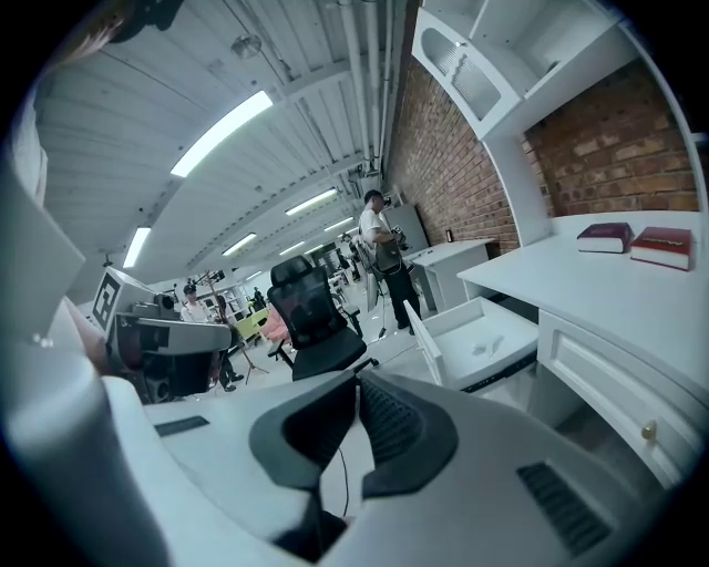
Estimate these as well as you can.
<question>Point to the open drawer.</question>
<answer><485, 346></answer>
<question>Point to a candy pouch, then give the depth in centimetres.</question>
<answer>I can't tell, because I don't see any candy pouch.</answer>
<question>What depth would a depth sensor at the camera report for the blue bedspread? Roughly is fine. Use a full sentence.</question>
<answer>This photo doesn't show any blue bedspread.</answer>
<question>Now find how far the spot at <300, 246> is from the spot at <287, 187>. Roughly is fine. Use a full sentence.</question>
<answer>The 3D distance between the spot at <287, 187> and the spot at <300, 246> comes to 148 centimeters.</answer>
<question>Estimate the distance between the camera and the spot at <424, 145>. Roughly is fine. Use a full sentence.</question>
<answer>Relative to the camera, the spot at <424, 145> sits at a depth of 138 centimeters.</answer>
